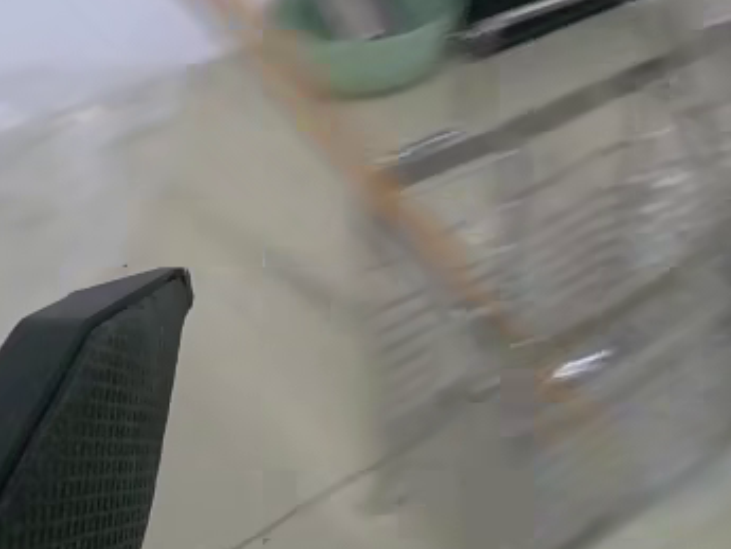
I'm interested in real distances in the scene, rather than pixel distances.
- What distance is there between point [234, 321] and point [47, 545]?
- About 33.8 centimeters
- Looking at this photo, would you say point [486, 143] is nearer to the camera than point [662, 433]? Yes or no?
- Yes
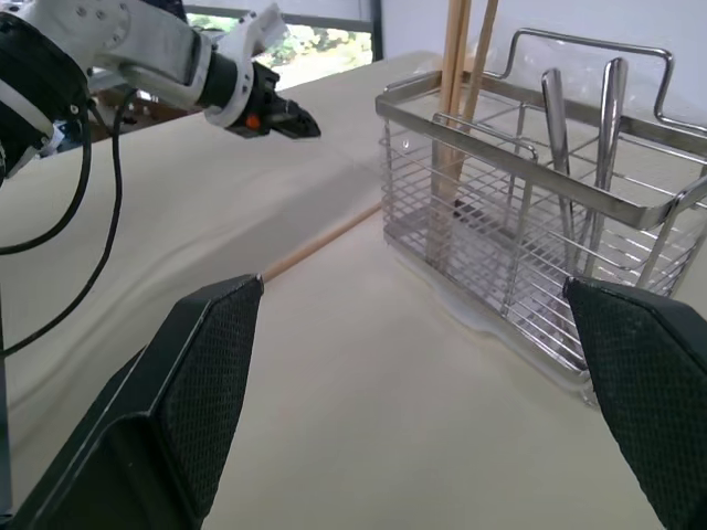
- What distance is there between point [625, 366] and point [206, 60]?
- About 34.7 centimeters
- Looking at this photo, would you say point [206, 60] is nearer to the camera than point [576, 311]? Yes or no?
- No
